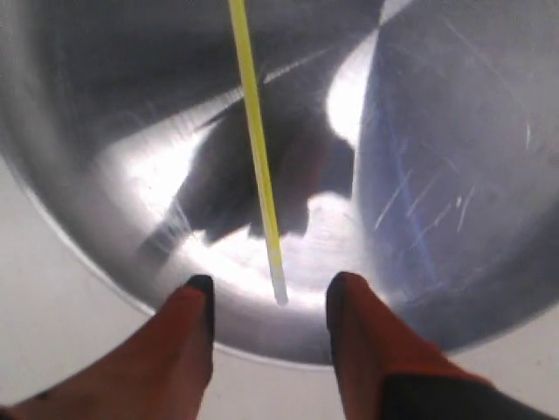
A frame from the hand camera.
what is distance of pixel (261, 103) to the camera
(Unit: centimeters) Round it. Write numbers in words. -> Fifteen centimetres
What's the spatial distance between pixel (29, 268) and the stick near (254, 131) in centimeters? Round it. Write numbers in words. -> Ten centimetres
Pixel (65, 130): how much farther than pixel (89, 403) in centimeters? Round it. Write numbers in words. -> Nine centimetres
What's the depth to the stick near (254, 131) in centimeters? Round it. Write numbers in words. -> Sixteen centimetres
Is pixel (283, 237) less than 34 centimetres from the camera? -> Yes
What's the camera's distance to pixel (311, 180) in centimeters? Round it. Write numbers in words. -> Sixteen centimetres
camera to pixel (29, 268) distance pls
(Unit: centimeters) Round it. Write numbers in words. -> Sixteen centimetres
